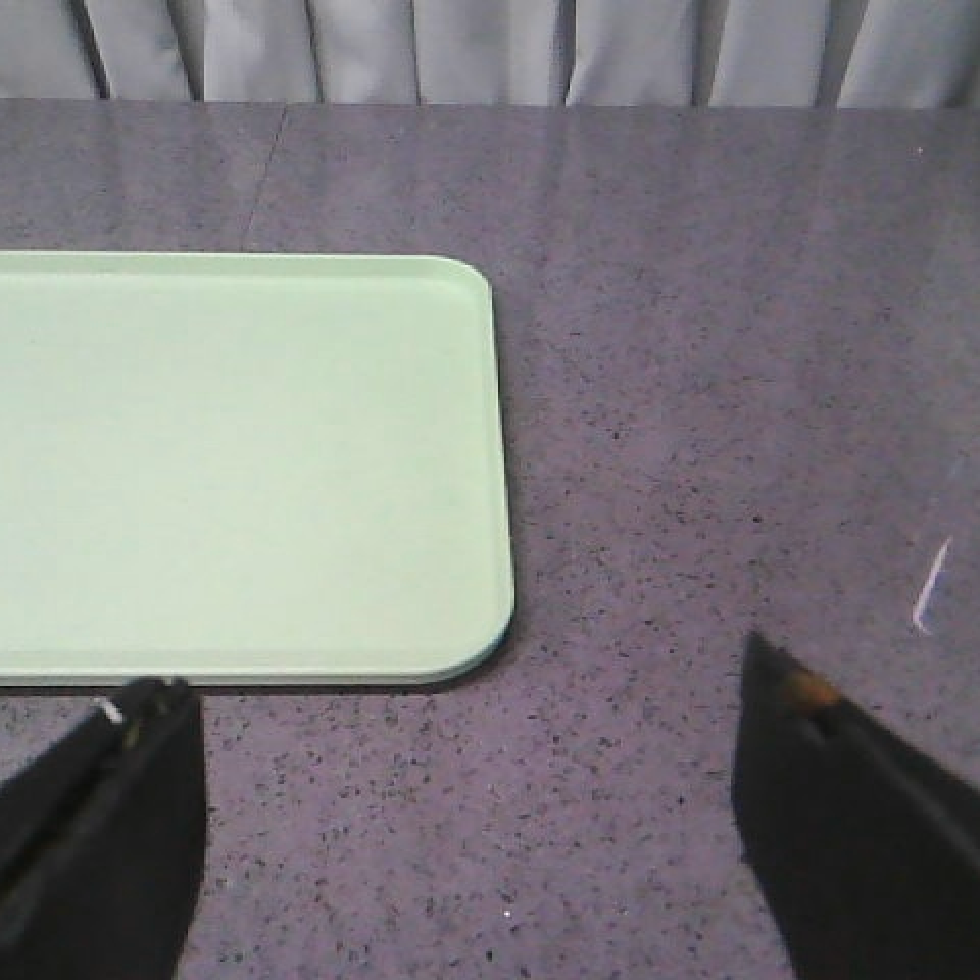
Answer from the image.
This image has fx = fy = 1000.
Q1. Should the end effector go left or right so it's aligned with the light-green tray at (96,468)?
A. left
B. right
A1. A

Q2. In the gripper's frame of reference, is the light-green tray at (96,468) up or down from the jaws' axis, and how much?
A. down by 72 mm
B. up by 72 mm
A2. A

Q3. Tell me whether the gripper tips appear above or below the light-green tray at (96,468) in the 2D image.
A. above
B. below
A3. B

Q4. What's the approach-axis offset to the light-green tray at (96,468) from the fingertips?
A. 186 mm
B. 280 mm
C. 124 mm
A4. B

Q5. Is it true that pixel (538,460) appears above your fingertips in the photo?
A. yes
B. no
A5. A

